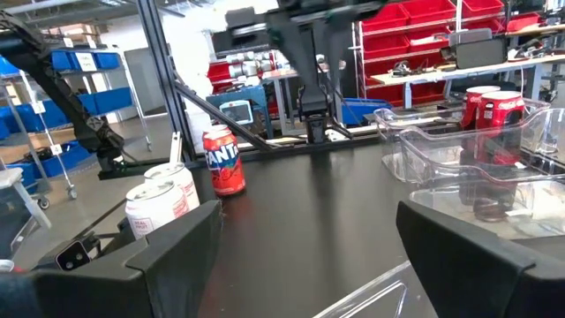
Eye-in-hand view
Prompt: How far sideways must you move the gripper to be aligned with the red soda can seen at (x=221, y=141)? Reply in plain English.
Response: From here, 5.1 in to the left.

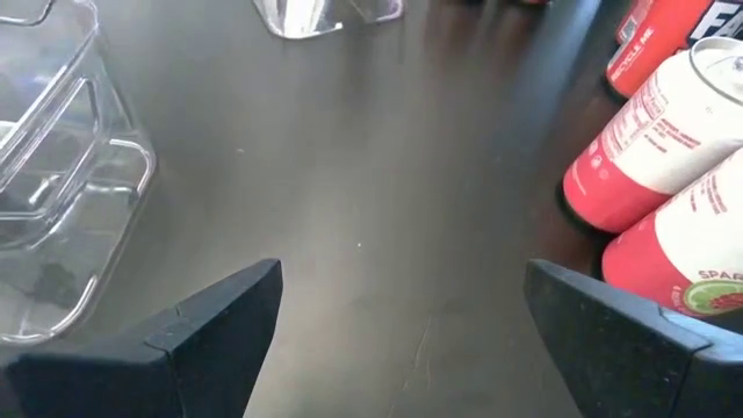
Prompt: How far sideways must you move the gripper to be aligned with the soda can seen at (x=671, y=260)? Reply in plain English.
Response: From here, 5.8 in to the right.

